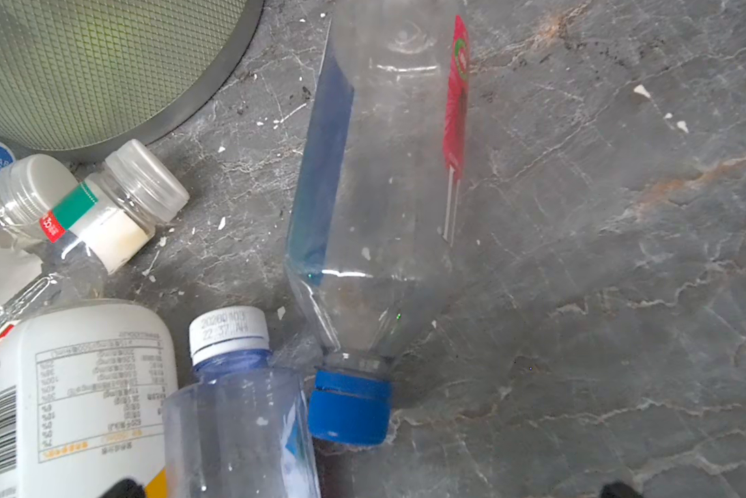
To bring the blue cap at (349,399) to the white cap at (231,328), should the robot move it toward the left or the right side of the image? Left.
Is the 6 centimeters finger gap wide enough to fit the blue cap at (349,399)? Yes or no? Yes.
